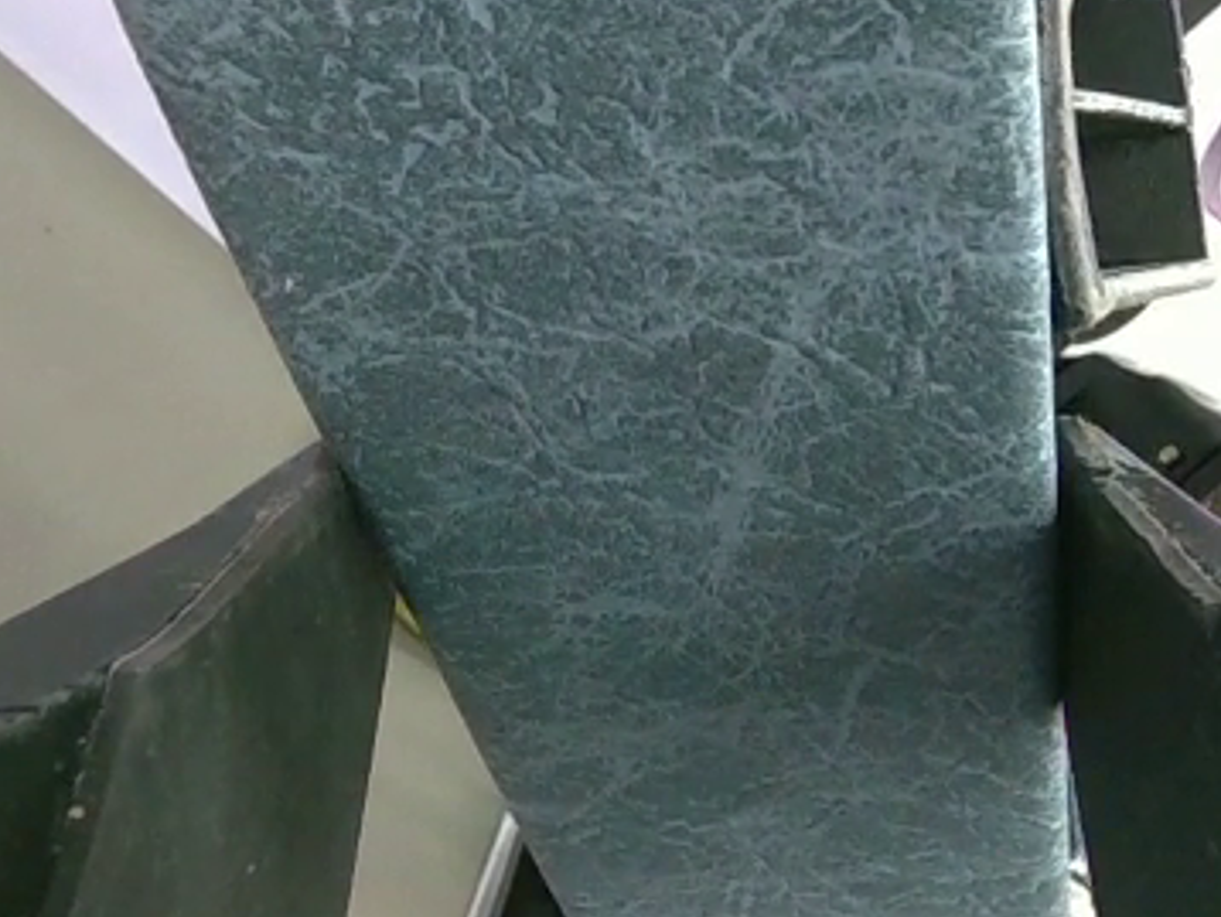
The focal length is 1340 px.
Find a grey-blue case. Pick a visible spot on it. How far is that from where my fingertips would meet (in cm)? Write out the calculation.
Where the fingertips would meet: at (721, 456), depth ≈ 14.9 cm
Grey-blue case: at (578, 18), depth ≈ 10.1 cm
Ahead = object depth - fingertip depth = 10.1 - 14.9 = -4.8 cm
Right of the fingertips ≈ -1.1 cm
Down from the fingertips ≈ -3.9 cm
Distance = √(ahead² + right² + down²) = √((-4.8)² + (-1.1)² + (-3.9)²) = 6.3 cm
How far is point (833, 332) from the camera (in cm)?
11.4
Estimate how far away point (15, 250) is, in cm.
70.7
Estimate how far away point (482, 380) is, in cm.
12.0
